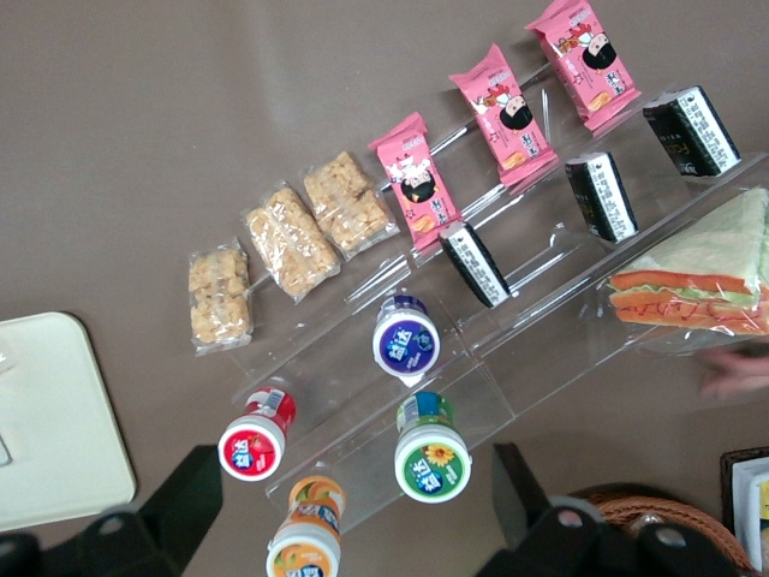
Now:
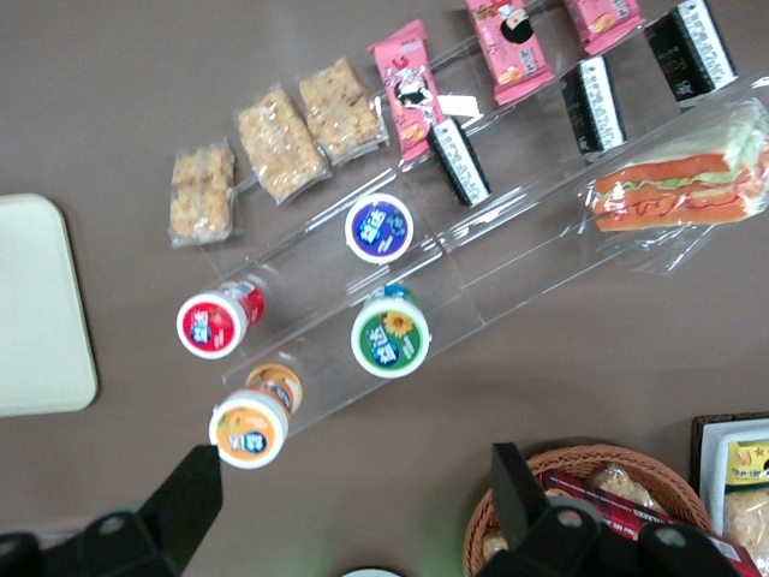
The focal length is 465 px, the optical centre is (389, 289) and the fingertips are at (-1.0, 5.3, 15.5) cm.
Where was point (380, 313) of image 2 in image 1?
[421, 446]
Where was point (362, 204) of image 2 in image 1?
[387, 325]
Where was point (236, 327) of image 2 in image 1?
[275, 450]
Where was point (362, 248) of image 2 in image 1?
[391, 365]
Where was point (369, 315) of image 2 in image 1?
[411, 449]
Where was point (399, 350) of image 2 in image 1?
[443, 478]
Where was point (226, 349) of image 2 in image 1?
[268, 471]
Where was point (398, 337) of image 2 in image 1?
[441, 466]
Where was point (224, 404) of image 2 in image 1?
[278, 543]
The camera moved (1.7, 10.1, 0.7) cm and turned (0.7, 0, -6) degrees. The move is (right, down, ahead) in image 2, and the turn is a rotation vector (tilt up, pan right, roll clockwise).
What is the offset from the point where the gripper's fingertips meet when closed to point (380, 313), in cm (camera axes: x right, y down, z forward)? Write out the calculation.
Match in image 1: (421, 446)
Lens distortion: small
Without the rotation = (421, 446) rotated by (-0.7, 0, 6) degrees = (404, 455)
Disparity in y = 455 - 313 = 142 px
Pixels from centre = 455 - 289 = 166 px
Depth = (focal length * move down - pixels from centre * move ahead) / disparity = (465 * 10.1 - 166 * 0.7) / 142 = (4696.5 - 116.2) / 142 = 4580.3 / 142 = 32.3 cm
Right of the camera = (x - centre x) * depth / focal length = (380 - 389) * 32.3 / 465 = -0.6 cm
Down from the camera = (y - centre y) * depth / focal length = (313 - 289) * 32.3 / 465 = 1.7 cm
Offset = (right, down, depth) - fingertips = (-0.6, 1.7, 32.3) - (-1.0, 5.3, 15.5) = (0.4, -3.6, 16.8) cm
Between the fingers? no
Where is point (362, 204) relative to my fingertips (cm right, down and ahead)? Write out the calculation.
Match in image 1: (387, 325)
Lens distortion: small
Without the rotation = (387, 325) rotated by (-0.7, 0, 6) degrees = (383, 330)
Disparity in y = 330 - 204 = 126 px
Pixels from centre = 330 - 289 = 41 px
Depth = (focal length * move down - pixels from centre * move ahead) / disparity = (465 * 10.1 - 41 * 0.7) / 126 = (4696.5 - 28.7) / 126 = 4667.8 / 126 = 37.0 cm
Right of the camera = (x - centre x) * depth / focal length = (362 - 389) * 37.0 / 465 = -2.1 cm
Down from the camera = (y - centre y) * depth / focal length = (204 - 289) * 37.0 / 465 = -6.8 cm
Offset = (right, down, depth) - fingertips = (-2.1, -6.8, 37.0) - (-1.0, 5.3, 15.5) = (-1.1, -12.1, 21.5) cm
Between the fingers? no
